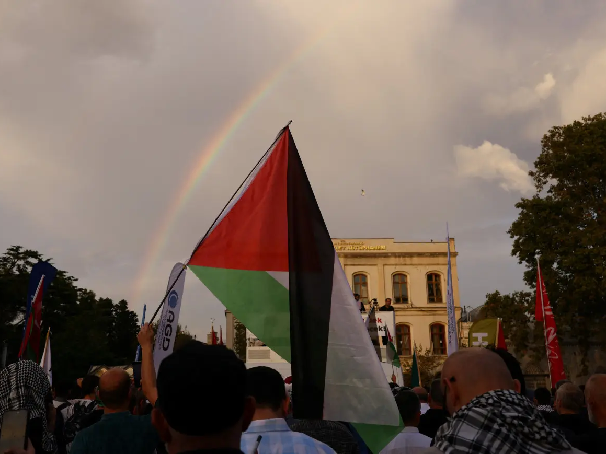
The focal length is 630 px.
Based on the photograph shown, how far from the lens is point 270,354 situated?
2499 centimetres

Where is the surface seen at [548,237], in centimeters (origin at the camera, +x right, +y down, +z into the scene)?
(1129, 51, 2913)

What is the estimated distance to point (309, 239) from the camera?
4633 mm

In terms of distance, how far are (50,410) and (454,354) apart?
307 cm

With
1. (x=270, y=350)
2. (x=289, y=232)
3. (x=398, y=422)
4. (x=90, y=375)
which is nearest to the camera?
(x=398, y=422)

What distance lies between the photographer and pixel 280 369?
2118cm

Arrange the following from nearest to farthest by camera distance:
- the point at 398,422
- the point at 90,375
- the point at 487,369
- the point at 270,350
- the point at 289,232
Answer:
1. the point at 487,369
2. the point at 398,422
3. the point at 289,232
4. the point at 90,375
5. the point at 270,350

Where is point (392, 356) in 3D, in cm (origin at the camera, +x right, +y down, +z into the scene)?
(234, 337, 1647)

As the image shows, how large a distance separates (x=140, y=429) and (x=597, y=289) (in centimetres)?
2762

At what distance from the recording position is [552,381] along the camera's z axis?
13.6 meters

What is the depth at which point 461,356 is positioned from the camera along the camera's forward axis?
8.31 ft

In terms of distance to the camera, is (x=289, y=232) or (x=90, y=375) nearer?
(x=289, y=232)

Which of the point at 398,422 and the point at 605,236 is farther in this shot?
the point at 605,236

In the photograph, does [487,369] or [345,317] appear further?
[345,317]

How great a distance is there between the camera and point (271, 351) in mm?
24776

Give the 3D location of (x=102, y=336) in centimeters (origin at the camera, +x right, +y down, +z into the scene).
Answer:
(-1792, 980, 5677)

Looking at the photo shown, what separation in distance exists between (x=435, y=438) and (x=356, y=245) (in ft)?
169

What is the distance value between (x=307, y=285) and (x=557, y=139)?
29.2 m

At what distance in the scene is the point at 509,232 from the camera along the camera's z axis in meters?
30.3

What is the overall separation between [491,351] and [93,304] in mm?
74872

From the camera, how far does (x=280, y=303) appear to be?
4.74 metres

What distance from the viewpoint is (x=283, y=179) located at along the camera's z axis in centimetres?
509

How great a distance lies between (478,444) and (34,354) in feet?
31.2
